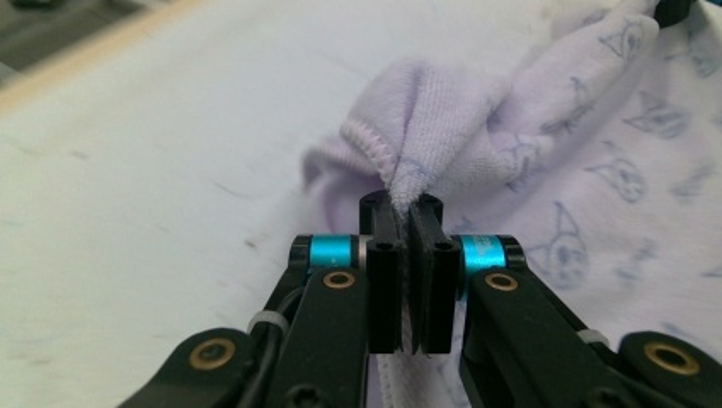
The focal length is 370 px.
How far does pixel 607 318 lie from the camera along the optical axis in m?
0.177

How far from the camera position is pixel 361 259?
84 millimetres

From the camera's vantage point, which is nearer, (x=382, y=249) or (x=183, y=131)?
(x=382, y=249)

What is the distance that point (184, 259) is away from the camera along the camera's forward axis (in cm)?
21.4

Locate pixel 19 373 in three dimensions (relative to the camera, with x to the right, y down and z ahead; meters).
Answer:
(-0.169, 0.084, 0.182)

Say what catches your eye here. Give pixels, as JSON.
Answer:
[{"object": "towel", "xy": [513, 128]}]

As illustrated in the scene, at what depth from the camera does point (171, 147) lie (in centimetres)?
26.5

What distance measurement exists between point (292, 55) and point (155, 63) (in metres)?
0.121

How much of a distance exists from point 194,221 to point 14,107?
211 mm

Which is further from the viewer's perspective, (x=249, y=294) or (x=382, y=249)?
(x=249, y=294)

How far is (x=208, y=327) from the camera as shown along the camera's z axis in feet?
0.628

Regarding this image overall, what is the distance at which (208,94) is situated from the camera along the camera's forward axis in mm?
296

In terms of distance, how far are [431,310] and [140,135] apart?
0.273 metres

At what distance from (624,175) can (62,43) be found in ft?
6.457

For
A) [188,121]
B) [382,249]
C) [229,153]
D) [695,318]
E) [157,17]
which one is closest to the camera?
[382,249]

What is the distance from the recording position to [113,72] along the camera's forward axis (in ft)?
1.049

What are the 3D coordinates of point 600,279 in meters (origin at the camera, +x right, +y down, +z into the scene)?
(0.122, 0.039, 0.188)

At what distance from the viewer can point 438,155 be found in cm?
12.3
